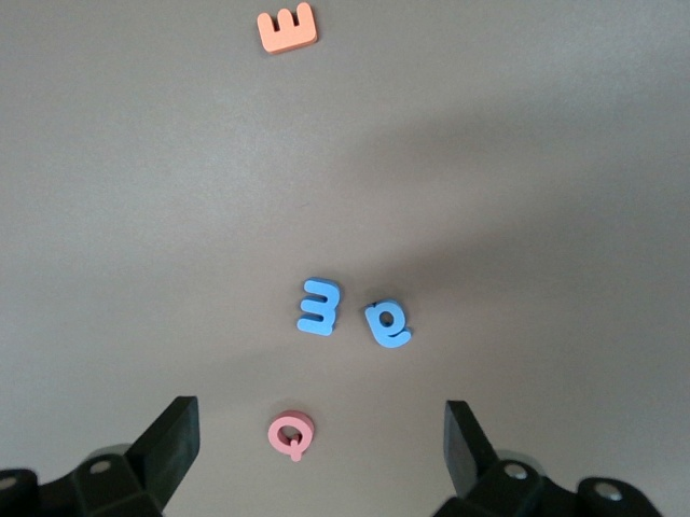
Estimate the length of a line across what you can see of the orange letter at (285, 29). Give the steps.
Physical size ≈ 3.3 cm
Opposite edges: (260, 36), (315, 21)
Size in the image = √((315 - 260)² + (36 - 21)²) = 57 px
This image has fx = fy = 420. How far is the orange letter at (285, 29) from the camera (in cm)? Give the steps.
Distance from the camera = focal length × physical size / size in the image = 420 × 3.3 / 57 = 24.3 cm
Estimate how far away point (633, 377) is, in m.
0.287
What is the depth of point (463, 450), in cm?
12.4
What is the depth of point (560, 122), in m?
0.248
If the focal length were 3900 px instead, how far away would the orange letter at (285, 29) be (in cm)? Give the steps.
Distance from the camera = focal length × physical size / size in the image = 3900 × 3.3 / 57 = 225.8 cm
